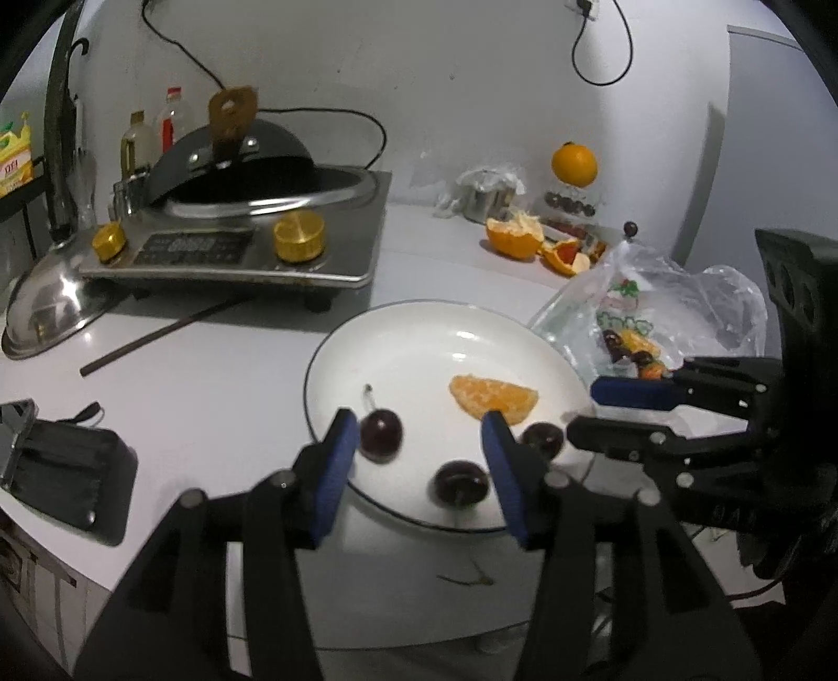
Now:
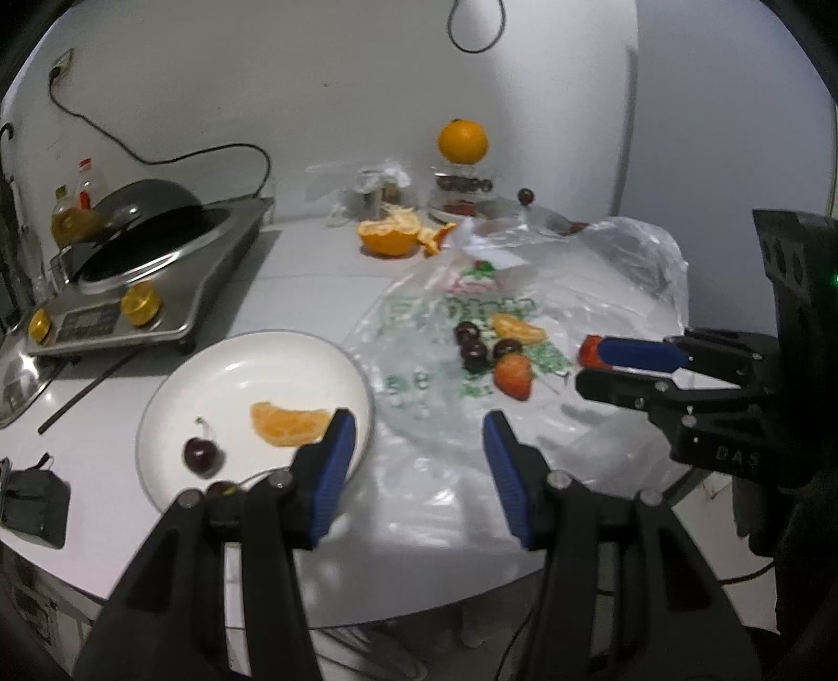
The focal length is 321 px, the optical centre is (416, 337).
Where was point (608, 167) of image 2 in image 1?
[677, 212]
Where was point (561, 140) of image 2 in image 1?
[645, 180]
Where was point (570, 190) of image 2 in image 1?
[643, 228]
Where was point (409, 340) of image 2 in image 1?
[574, 338]
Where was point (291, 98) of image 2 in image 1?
[416, 81]
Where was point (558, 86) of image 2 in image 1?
[650, 129]
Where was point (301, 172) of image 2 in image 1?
[412, 156]
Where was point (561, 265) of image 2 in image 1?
[678, 297]
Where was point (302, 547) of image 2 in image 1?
on the gripper
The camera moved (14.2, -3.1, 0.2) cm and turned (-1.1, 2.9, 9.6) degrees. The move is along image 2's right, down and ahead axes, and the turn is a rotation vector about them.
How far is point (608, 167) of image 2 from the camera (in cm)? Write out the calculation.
In image 1: (677, 212)
Lens distortion: too large to triangulate
Estimated depth ~ 74.0 cm
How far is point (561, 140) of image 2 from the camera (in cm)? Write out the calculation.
In image 1: (645, 180)
Lens distortion: too large to triangulate
Estimated depth ~ 66.9 cm
